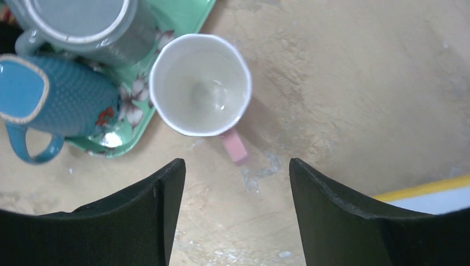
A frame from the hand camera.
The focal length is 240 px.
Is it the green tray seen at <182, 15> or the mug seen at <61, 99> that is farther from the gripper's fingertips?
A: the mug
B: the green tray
B
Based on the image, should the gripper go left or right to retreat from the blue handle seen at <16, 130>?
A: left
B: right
B
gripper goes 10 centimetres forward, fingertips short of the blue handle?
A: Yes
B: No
B
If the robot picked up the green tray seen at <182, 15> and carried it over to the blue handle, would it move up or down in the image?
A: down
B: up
A
